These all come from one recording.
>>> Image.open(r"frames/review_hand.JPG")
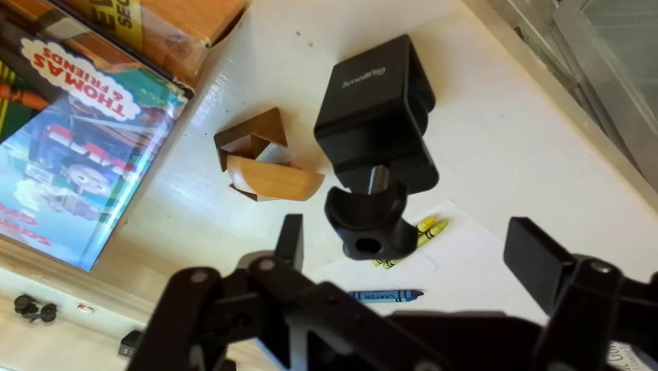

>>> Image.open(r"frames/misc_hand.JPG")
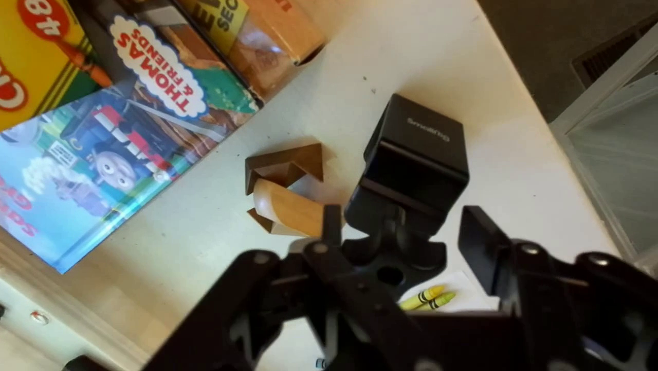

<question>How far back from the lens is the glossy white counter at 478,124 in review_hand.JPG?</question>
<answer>242mm</answer>
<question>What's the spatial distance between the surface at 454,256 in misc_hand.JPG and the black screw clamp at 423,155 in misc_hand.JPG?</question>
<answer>142mm</answer>
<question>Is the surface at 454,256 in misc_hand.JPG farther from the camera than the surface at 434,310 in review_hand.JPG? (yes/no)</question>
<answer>No</answer>
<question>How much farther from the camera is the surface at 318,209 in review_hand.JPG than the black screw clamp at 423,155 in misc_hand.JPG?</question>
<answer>158mm</answer>
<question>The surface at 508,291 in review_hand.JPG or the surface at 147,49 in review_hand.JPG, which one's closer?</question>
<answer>The surface at 147,49 in review_hand.JPG</answer>
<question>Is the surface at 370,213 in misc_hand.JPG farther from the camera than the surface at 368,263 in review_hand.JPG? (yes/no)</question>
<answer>No</answer>
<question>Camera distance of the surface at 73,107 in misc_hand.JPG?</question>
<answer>216mm</answer>
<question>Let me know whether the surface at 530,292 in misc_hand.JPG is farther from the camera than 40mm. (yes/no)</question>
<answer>Yes</answer>
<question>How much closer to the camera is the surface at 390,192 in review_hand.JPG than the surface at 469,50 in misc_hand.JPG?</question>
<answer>59mm</answer>
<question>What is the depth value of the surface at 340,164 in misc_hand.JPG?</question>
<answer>268mm</answer>
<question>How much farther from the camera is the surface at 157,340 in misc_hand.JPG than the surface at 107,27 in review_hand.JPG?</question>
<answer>258mm</answer>
